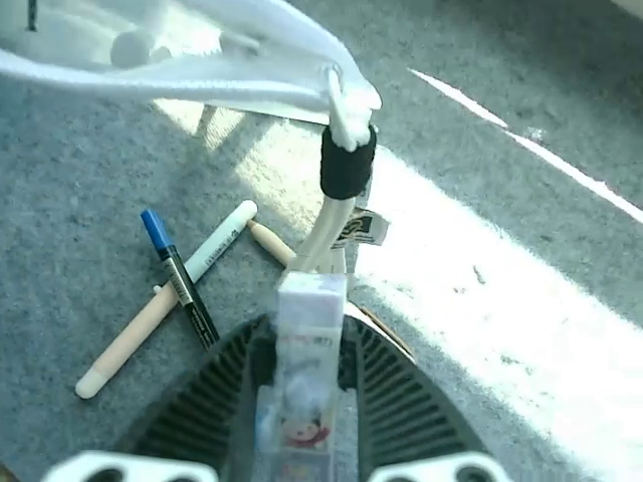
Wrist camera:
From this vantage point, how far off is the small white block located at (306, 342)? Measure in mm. 116
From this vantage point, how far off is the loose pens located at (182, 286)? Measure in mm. 258
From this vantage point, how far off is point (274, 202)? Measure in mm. 294
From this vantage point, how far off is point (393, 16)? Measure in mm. 352
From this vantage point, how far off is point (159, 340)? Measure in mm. 261
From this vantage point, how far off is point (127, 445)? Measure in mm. 78
